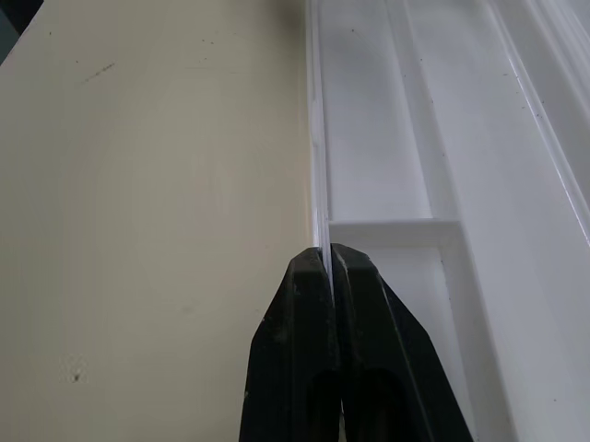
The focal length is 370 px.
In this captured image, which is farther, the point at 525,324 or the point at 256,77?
the point at 256,77

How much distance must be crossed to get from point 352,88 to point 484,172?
58 mm

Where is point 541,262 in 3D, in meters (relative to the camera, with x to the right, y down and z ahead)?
(0.075, 0.013, 0.108)

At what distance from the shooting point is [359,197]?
12.0 cm

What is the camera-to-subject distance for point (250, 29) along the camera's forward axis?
0.535 feet

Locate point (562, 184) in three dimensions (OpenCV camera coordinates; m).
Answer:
(0.092, -0.012, 0.121)

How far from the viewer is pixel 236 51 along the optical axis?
158 millimetres

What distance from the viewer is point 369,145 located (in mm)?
130

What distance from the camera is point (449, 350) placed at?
0.098 metres

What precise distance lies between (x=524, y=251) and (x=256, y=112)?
10.2 centimetres

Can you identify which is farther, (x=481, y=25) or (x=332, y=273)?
(x=481, y=25)

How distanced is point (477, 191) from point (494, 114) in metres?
0.039

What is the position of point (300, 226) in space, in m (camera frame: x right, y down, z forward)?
(0.003, 0.002, 0.114)

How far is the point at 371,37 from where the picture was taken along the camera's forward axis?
0.508ft

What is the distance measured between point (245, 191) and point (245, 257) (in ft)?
0.081

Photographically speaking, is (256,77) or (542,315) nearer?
(542,315)

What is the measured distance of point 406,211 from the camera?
11.6 cm

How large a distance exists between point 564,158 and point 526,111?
2.4 cm

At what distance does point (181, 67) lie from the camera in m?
0.156

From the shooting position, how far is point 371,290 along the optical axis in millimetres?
70

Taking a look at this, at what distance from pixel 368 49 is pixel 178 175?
9.4 centimetres
